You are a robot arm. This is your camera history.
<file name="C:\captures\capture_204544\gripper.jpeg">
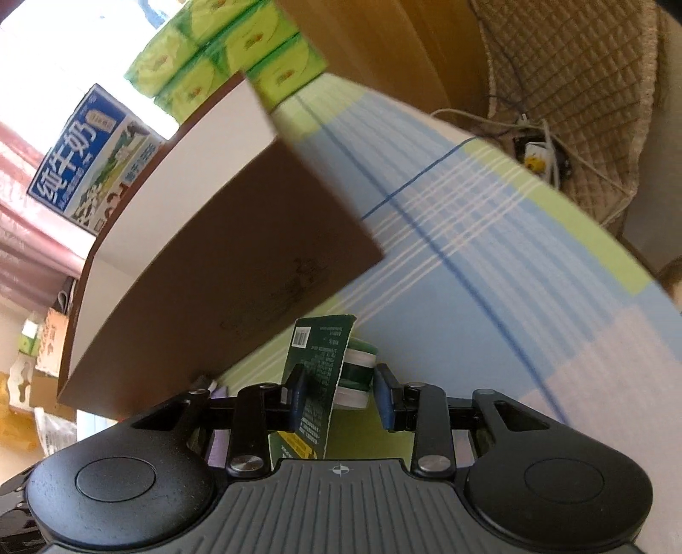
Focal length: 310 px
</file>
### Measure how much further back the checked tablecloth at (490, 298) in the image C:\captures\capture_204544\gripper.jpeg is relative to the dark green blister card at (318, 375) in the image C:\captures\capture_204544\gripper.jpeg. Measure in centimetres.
4 centimeters.

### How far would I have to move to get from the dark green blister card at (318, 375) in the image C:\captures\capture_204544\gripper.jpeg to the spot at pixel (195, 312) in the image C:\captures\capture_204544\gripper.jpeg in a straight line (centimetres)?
11 centimeters.

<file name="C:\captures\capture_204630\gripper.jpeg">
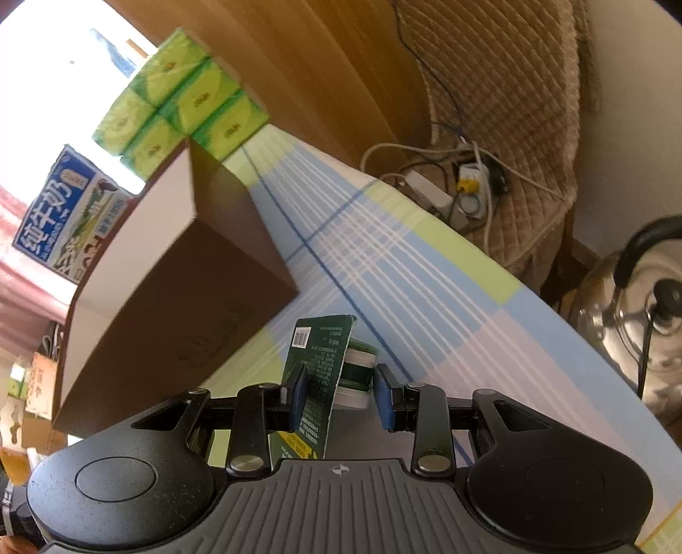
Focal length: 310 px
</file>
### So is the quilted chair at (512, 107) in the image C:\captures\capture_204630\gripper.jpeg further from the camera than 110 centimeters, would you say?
No.

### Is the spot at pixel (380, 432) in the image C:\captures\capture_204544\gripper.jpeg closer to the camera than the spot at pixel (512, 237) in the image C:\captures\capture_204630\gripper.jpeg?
Yes.

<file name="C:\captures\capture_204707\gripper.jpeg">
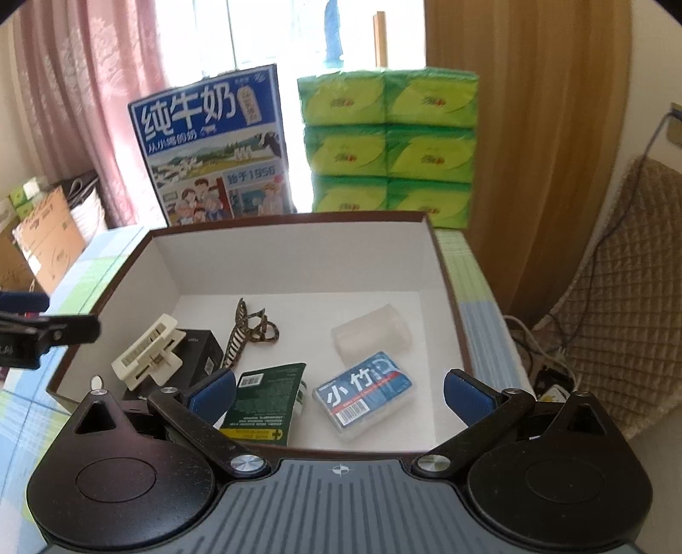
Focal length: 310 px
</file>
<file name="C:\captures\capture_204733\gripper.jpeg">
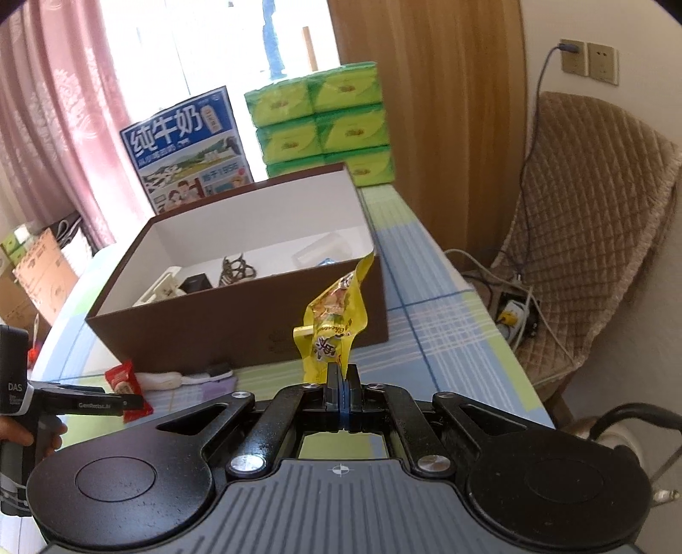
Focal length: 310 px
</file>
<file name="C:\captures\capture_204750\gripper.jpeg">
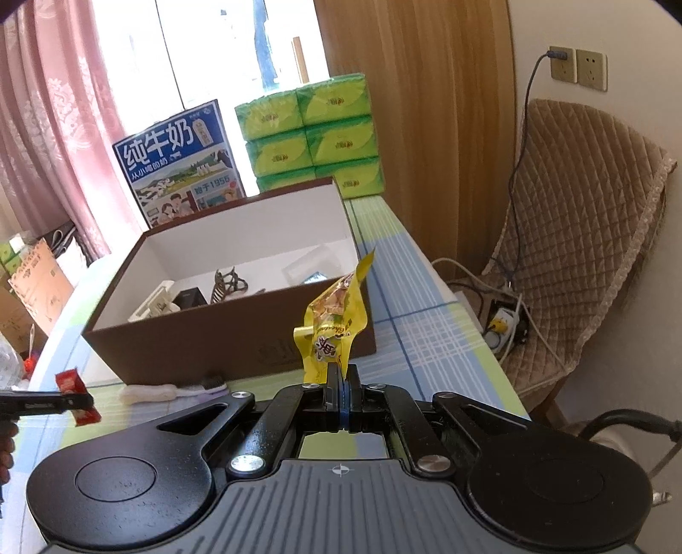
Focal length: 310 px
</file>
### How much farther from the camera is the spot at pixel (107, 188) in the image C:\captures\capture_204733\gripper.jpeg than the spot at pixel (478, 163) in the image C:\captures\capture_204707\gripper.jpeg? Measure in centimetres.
76 centimeters.

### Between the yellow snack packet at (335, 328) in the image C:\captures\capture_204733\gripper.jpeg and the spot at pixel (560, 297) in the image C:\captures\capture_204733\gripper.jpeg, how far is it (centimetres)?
77 centimeters.

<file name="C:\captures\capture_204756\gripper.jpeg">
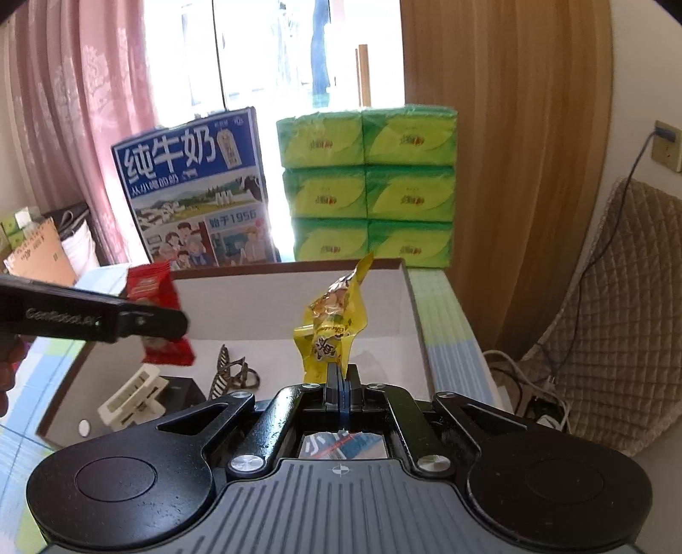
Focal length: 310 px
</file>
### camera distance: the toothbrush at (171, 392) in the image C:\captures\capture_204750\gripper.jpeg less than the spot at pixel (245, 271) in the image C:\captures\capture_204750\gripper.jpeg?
Yes.

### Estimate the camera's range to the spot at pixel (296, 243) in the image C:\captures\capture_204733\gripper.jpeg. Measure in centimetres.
52 centimeters.

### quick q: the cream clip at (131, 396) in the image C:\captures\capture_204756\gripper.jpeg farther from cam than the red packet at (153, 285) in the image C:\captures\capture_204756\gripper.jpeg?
Yes.

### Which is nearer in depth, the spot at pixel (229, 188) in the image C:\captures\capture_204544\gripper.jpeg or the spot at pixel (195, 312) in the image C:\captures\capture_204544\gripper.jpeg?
The spot at pixel (229, 188) in the image C:\captures\capture_204544\gripper.jpeg.

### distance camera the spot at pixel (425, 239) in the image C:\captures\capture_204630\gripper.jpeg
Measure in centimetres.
24 centimeters.

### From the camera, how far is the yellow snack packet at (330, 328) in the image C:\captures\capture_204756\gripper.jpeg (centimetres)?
13 centimeters.

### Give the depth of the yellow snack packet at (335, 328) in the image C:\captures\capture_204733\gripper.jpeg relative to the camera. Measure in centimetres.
13 centimeters.

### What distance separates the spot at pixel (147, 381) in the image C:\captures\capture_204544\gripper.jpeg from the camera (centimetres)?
24 centimeters.

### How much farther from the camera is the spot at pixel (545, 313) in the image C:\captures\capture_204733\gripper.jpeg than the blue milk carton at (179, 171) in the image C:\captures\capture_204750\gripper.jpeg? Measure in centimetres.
16 centimeters.

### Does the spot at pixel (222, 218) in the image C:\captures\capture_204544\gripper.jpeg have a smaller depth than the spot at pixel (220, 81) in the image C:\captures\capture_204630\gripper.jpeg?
Yes.

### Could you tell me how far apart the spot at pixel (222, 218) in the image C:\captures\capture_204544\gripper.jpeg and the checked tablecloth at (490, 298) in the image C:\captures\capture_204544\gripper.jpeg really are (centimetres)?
16 centimeters.

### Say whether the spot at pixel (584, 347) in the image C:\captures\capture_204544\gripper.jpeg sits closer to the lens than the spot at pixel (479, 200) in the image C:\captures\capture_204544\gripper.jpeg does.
Yes.

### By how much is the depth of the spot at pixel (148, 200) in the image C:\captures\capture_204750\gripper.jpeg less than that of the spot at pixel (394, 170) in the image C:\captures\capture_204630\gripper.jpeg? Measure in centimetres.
27 centimeters.

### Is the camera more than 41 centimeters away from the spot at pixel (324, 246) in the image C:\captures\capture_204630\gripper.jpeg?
No.

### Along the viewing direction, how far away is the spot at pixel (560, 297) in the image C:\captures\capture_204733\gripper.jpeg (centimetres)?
66 centimeters.

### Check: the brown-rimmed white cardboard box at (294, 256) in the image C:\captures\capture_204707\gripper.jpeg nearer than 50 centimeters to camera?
Yes.

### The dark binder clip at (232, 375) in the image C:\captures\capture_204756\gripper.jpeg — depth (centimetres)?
37 centimeters.

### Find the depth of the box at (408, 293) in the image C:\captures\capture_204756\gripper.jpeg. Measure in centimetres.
29 centimeters.

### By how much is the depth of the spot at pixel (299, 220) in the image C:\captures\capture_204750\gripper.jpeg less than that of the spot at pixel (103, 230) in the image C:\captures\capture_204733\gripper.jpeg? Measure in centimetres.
88 centimeters.

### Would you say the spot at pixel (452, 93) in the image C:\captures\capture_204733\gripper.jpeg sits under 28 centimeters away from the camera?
No.

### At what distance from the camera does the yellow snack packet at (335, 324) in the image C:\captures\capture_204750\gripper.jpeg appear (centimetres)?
13 centimeters.

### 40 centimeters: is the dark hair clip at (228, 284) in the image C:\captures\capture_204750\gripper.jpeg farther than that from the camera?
Yes.

